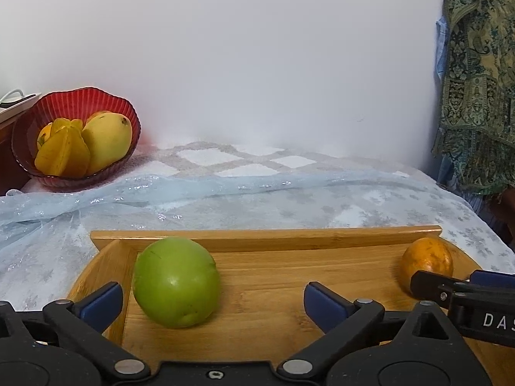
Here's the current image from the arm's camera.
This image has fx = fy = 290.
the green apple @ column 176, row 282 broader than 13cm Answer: nope
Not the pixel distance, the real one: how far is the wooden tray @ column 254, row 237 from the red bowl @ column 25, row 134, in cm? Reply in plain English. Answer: The distance from the wooden tray @ column 254, row 237 to the red bowl @ column 25, row 134 is 40.0cm.
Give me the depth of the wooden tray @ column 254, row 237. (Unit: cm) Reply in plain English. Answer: The z-distance from the camera to the wooden tray @ column 254, row 237 is 25.0cm.
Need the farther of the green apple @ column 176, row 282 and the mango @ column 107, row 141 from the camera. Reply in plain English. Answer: Ranking the green apple @ column 176, row 282 and the mango @ column 107, row 141 by depth, the farther comes out as the mango.
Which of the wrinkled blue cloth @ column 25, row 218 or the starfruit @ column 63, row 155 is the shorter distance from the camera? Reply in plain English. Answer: Of the wrinkled blue cloth @ column 25, row 218 and the starfruit @ column 63, row 155, nearest the camera position is the wrinkled blue cloth.
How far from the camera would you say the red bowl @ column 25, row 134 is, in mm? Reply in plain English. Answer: Relative to the camera, the red bowl @ column 25, row 134 sits at a depth of 382mm.
